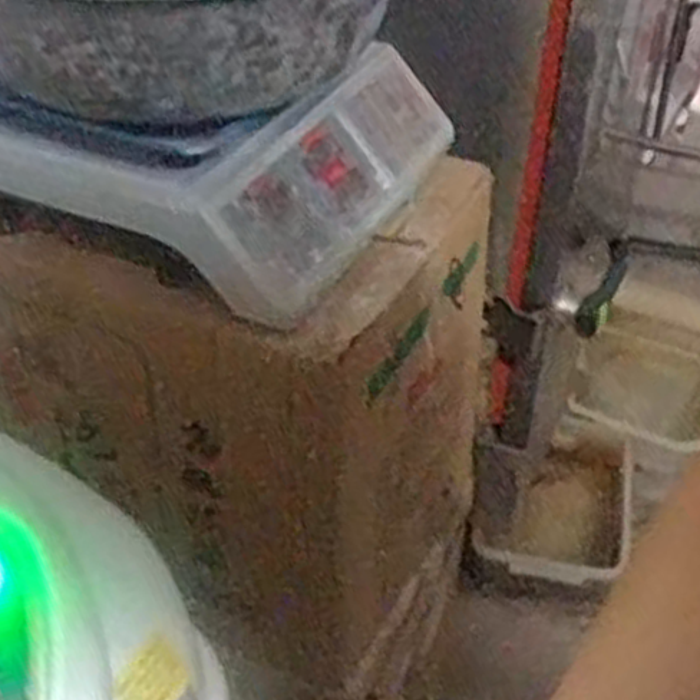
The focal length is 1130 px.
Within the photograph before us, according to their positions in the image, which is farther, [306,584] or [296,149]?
[306,584]

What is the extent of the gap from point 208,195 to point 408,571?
430 millimetres

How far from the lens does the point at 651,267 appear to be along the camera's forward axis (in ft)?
5.717

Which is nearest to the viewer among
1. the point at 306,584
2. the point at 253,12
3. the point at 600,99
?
the point at 253,12

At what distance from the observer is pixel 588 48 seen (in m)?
1.017

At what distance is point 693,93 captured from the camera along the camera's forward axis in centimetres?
246.1

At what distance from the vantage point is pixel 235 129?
0.715m

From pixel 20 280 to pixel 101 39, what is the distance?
0.664ft

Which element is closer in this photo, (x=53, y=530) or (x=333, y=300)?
(x=53, y=530)

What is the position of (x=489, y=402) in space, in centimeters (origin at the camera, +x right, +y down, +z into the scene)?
(14.8, 5.5, 119.2)

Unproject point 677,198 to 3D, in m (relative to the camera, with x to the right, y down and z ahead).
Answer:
(0.534, -0.247, 1.813)

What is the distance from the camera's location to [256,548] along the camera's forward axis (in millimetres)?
899

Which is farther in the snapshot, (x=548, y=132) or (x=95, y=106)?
(x=548, y=132)

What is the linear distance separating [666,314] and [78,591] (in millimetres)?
1356

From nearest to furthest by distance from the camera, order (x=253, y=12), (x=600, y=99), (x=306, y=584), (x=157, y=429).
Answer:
(x=253, y=12) → (x=157, y=429) → (x=306, y=584) → (x=600, y=99)

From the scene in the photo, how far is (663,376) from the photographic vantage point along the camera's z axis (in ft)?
5.506

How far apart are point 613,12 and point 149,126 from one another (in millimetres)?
524

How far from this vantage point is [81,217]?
733 mm

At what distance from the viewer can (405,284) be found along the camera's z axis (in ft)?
2.606

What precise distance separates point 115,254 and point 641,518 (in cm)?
93.6

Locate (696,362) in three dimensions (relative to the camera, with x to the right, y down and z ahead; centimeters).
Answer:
(52.3, 1.9, 168.6)

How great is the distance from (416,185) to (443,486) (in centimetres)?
29.4

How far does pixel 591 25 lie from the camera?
3.283ft
